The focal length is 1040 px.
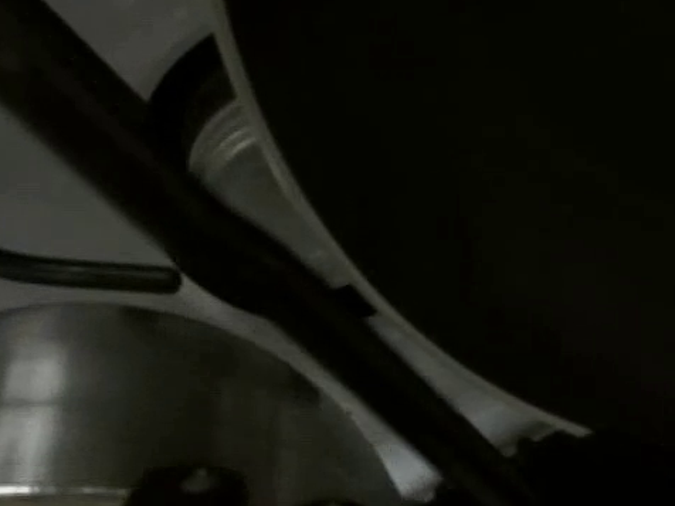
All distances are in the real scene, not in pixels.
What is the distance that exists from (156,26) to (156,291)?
0.065 metres

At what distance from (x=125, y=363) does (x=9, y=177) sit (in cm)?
9.5

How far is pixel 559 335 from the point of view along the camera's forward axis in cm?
21.9

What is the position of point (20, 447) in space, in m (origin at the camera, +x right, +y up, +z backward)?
(-0.054, -0.033, -0.178)

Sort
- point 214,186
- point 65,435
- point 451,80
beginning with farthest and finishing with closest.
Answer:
1. point 214,186
2. point 451,80
3. point 65,435

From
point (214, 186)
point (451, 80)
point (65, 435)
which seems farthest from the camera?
point (214, 186)

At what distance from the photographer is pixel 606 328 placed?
8.79 inches

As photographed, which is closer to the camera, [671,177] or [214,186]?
[671,177]

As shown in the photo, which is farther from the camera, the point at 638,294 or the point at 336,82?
the point at 638,294

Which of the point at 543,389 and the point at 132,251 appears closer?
the point at 543,389

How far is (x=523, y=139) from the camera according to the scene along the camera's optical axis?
219 mm

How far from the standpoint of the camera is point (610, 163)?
22.7cm

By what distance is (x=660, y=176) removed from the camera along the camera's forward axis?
22.9cm

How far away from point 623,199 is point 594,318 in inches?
1.08

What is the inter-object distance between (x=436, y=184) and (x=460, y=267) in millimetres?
17

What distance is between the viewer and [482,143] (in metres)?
0.214

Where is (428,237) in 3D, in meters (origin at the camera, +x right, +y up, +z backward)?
(0.018, 0.003, -0.205)

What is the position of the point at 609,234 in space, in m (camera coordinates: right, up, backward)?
(0.060, 0.004, -0.228)

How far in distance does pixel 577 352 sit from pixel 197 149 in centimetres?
11.6

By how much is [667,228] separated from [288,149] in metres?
0.100

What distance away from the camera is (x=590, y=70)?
217 mm

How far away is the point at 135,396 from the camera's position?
199mm

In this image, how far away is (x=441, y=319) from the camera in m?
0.204
